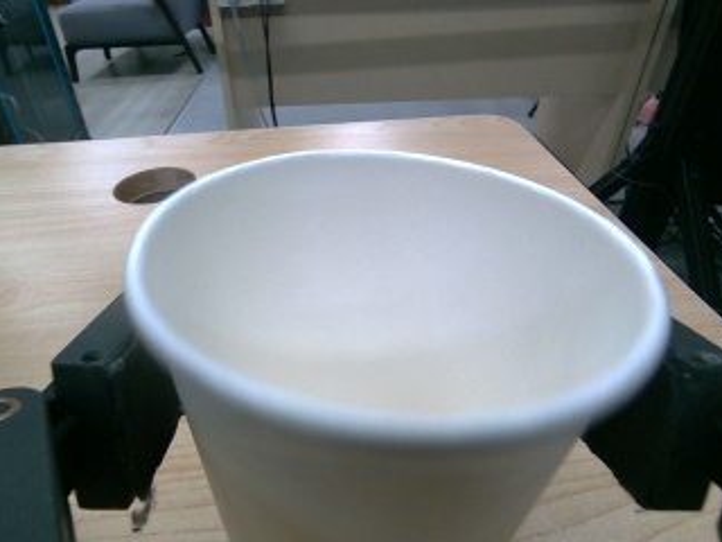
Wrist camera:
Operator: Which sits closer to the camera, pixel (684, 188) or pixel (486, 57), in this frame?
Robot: Pixel (684, 188)
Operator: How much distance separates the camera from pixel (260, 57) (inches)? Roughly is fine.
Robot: Approximately 51 in
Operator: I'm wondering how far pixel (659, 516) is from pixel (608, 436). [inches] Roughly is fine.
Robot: Approximately 3 in
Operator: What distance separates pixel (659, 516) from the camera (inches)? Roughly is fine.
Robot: Approximately 5 in
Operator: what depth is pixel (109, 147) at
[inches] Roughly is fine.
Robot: Approximately 14 in
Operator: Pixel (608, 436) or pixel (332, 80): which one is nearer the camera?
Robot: Pixel (608, 436)
